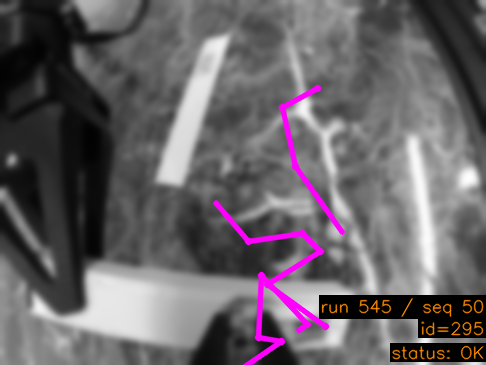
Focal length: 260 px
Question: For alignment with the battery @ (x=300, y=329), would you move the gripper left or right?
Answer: right

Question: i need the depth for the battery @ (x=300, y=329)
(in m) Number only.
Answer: 0.101

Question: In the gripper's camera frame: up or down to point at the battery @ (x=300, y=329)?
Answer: down

